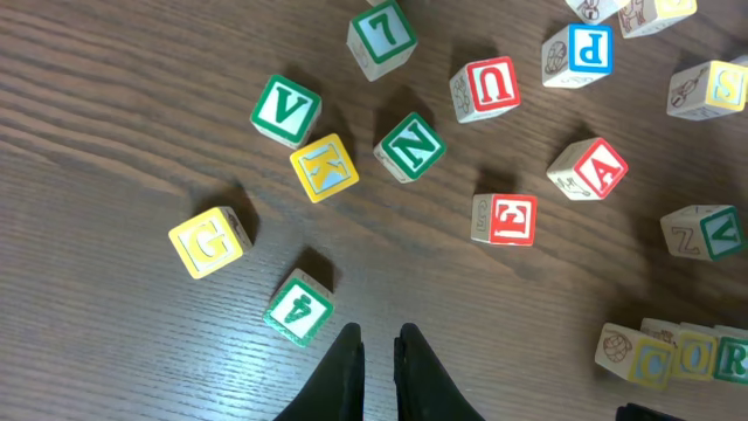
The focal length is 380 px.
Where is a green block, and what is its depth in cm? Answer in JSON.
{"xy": [286, 111], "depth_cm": 20.9}
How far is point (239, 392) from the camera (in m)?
0.237
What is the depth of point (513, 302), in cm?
26.2
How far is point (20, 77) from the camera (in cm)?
21.8
